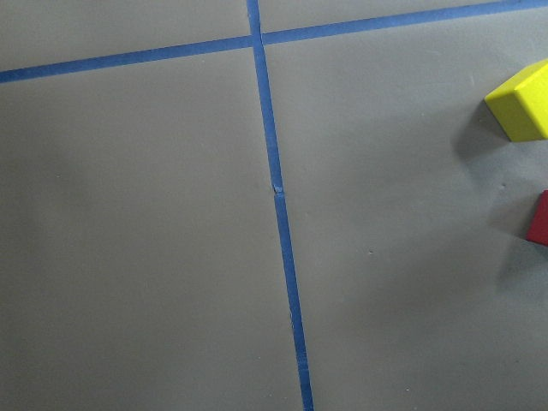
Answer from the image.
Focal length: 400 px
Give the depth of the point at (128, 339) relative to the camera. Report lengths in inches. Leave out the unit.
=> 14.7
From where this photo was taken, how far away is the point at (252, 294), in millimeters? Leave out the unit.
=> 371
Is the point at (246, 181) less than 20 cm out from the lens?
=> No
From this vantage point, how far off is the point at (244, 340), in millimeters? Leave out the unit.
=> 375
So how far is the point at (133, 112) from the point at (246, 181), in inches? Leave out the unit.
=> 4.6
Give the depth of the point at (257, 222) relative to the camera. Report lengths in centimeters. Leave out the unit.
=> 36.5
